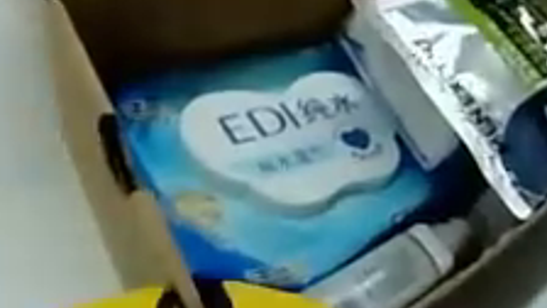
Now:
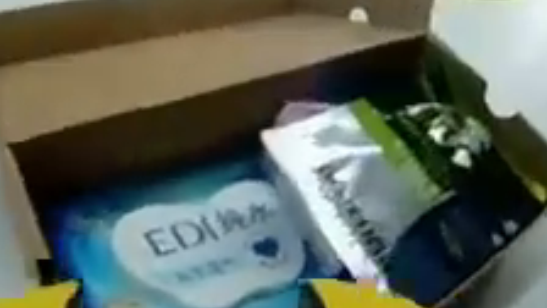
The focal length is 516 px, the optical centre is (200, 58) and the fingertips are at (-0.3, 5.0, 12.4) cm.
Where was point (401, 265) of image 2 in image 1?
[515, 148]
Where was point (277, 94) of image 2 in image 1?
out of view
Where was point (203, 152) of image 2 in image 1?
[278, 39]
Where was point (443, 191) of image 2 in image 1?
[543, 77]
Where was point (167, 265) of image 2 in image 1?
[245, 154]
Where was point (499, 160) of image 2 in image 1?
out of view
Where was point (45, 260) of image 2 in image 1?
[109, 121]
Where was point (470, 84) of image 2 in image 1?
out of view
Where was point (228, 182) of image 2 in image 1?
[306, 70]
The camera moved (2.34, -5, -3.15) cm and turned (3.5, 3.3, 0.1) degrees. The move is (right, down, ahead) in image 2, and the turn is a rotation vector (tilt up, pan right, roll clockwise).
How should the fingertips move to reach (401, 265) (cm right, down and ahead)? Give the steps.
In image 1: (515, 148)
Lens distortion: too large to triangulate
Depth by eye: about 21.8 cm
Right of the camera: about 9.6 cm
Down from the camera: about 9.8 cm
From the fingertips = (right, down, depth) - fingertips = (9.6, 9.8, 21.8) - (-0.3, 5.0, 12.4) = (9.9, 4.8, 9.4) cm
Is that point where the fingertips would close? no
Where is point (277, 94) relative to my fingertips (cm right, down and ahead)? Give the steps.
In image 1: out of view, so can't triangulate
Depth by eye: about 29.8 cm
Right of the camera = (x - centre x) * depth / focal length = (277 - 200) * 29.8 / 516 = 4.4 cm
Down from the camera = (y - centre y) * depth / focal length = (94 - 58) * 29.8 / 516 = 2.1 cm
From the fingertips = (right, down, depth) - fingertips = (4.4, 2.1, 29.8) - (-0.3, 5.0, 12.4) = (4.7, -2.9, 17.4) cm
Is that point where the fingertips would close? no
